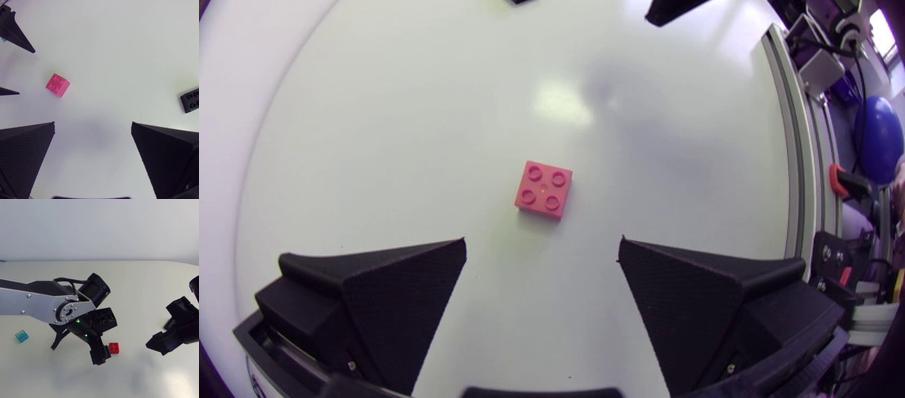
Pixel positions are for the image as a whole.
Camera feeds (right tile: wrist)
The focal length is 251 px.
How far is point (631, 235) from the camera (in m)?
0.167
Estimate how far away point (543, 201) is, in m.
0.159
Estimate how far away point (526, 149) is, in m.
0.190
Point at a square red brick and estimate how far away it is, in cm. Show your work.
Pixel: (543, 190)
Edge pixels: (537, 214), (549, 164)
Size in pixels = sqrt((549 - 537)^2 + (214 - 164)^2) = 51 px
Real size ≈ 3.3 cm
Depth = focal length * real size / size in pixels = 251 * 3.3 / 51 = 16.2 cm
